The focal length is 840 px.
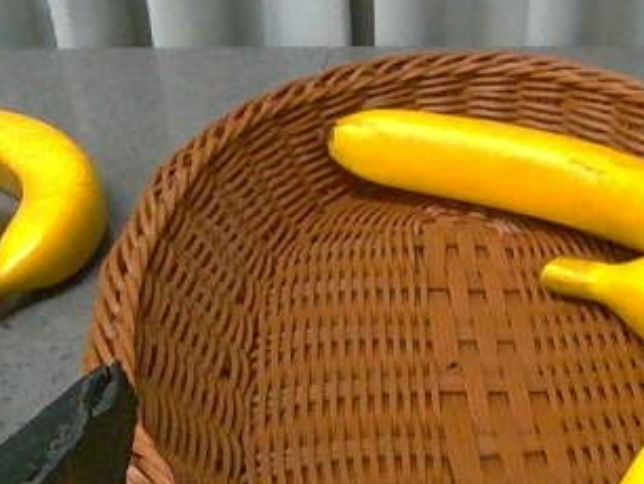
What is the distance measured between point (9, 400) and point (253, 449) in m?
0.107

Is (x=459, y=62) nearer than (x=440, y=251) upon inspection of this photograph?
No

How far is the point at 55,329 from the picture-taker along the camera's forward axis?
0.363 meters

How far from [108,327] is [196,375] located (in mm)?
41

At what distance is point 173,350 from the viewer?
287 millimetres

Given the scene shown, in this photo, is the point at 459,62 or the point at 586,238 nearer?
the point at 586,238

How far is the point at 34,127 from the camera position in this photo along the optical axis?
0.443 meters

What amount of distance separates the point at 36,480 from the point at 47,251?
30.6 cm

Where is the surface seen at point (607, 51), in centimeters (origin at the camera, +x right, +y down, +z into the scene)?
(21.7, -14.5, 61.6)

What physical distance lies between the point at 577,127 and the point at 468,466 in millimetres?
196

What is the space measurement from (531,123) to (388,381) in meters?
0.171

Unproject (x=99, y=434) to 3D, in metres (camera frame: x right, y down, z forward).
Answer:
(-0.024, 0.021, 0.093)

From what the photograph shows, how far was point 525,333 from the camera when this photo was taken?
1.077 ft

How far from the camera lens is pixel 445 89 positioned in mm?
418

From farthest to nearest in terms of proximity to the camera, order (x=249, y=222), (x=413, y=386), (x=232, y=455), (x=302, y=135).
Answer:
(x=302, y=135) > (x=249, y=222) > (x=413, y=386) > (x=232, y=455)

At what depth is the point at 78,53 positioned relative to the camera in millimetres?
640

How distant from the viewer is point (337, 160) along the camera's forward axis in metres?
0.402

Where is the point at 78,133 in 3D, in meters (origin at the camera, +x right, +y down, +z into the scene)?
(-0.151, -0.068, 0.529)

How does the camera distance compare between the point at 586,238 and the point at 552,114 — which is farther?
the point at 552,114

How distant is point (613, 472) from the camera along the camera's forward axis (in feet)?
0.884

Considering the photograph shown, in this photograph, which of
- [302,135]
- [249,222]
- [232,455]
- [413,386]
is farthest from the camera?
[302,135]

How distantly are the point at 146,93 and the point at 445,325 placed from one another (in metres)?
0.324

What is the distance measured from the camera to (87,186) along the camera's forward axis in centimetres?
40.0
